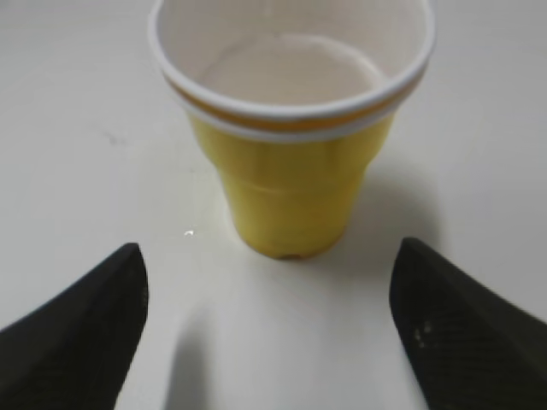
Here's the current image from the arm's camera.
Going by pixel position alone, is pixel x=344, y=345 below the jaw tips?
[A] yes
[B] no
[A] yes
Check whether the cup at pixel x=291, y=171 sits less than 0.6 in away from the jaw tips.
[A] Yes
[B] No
[B] No
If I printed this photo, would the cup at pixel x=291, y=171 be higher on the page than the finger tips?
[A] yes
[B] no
[A] yes
